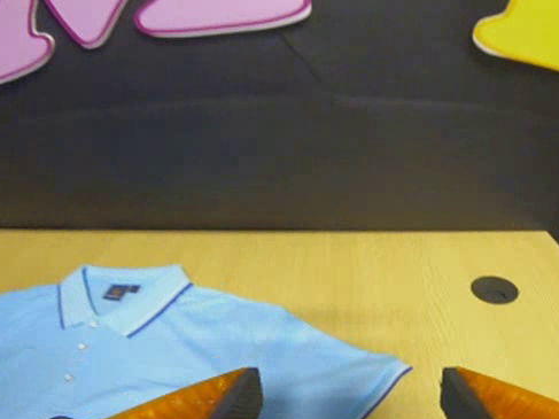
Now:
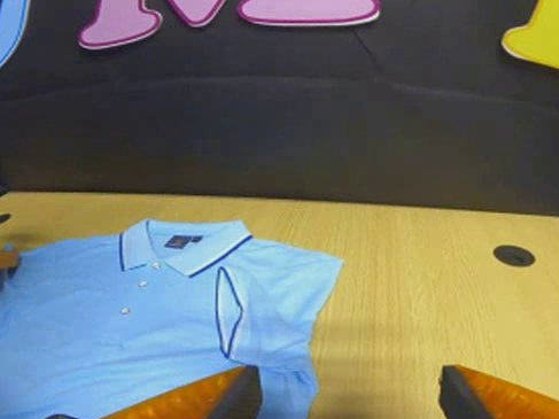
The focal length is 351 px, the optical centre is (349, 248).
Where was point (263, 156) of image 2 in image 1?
[199, 188]
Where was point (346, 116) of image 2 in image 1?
[284, 138]
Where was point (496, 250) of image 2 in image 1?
[471, 281]
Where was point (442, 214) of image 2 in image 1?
[407, 239]
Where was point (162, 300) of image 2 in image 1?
[103, 366]
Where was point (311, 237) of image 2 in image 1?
[256, 281]
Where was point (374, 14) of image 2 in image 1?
[304, 10]
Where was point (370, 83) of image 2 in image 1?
[308, 96]
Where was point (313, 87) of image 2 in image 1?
[243, 107]
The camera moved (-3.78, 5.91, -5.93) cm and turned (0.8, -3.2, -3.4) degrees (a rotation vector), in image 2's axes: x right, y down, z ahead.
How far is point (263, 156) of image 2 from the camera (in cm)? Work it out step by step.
In image 1: (199, 188)
Lens distortion: too large to triangulate
Depth ≈ 47.8 cm
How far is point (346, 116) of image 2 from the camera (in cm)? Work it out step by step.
In image 1: (284, 138)
Lens distortion: too large to triangulate
Depth ≈ 42.2 cm
